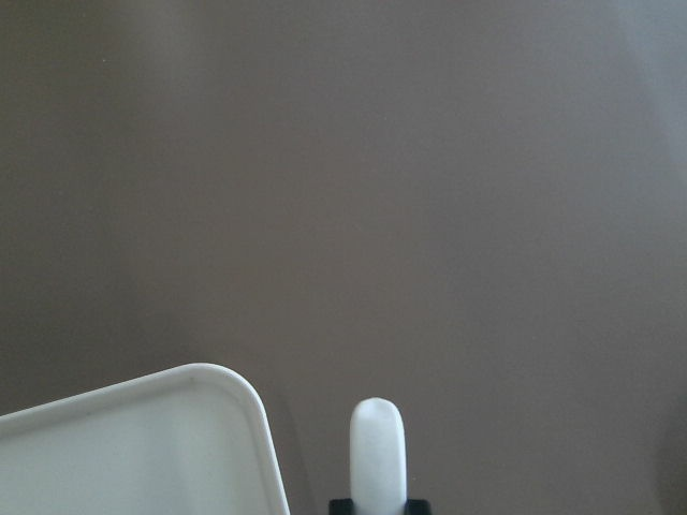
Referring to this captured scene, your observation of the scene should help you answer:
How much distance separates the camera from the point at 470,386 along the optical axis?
28.3 cm

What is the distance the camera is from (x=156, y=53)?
0.294m

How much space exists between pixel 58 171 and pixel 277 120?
0.405 ft

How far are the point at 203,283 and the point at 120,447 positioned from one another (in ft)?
0.297

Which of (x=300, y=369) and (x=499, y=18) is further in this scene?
(x=499, y=18)

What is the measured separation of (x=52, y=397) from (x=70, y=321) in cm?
3.8

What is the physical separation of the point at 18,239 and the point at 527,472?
0.991ft

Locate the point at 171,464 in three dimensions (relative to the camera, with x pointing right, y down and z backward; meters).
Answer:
(-0.086, 0.102, -0.249)

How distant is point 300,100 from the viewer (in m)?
0.303

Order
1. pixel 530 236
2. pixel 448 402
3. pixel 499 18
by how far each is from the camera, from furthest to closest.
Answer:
pixel 499 18 → pixel 530 236 → pixel 448 402

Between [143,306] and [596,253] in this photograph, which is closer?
[143,306]

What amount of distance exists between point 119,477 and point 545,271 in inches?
10.28

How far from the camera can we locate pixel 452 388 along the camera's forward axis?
11.08 inches

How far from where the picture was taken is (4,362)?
24.7cm

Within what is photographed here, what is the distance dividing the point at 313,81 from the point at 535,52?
0.155 meters

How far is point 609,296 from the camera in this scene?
31.0 centimetres

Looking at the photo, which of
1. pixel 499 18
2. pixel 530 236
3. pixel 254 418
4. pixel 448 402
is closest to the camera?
pixel 254 418

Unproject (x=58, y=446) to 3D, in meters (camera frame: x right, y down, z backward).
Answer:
(-0.139, 0.091, -0.242)

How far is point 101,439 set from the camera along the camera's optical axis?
0.246 m

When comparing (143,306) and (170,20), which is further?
(170,20)

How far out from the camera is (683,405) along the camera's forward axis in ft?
0.993

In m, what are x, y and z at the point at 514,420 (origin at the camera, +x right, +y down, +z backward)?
(0.097, 0.091, -0.284)

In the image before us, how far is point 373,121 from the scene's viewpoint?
30.8cm
